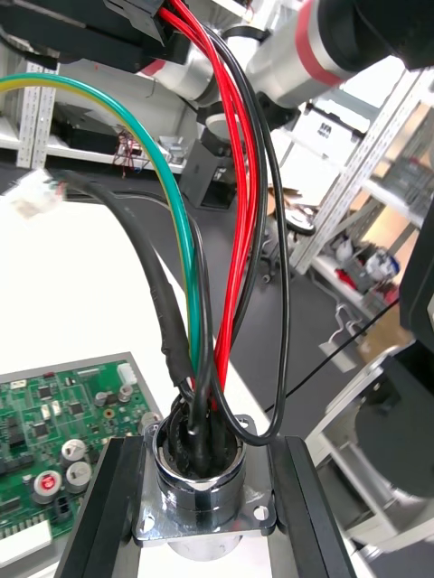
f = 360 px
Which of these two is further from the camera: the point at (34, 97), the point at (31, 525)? Farther: the point at (34, 97)
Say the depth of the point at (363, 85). Estimated at 2.99m.
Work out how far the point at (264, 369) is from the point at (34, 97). Estimated: 2.24m.
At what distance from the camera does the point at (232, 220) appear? It's 3.36m away.
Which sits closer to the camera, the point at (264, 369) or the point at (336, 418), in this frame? Closer: the point at (336, 418)
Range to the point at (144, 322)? Roughly 0.60m.
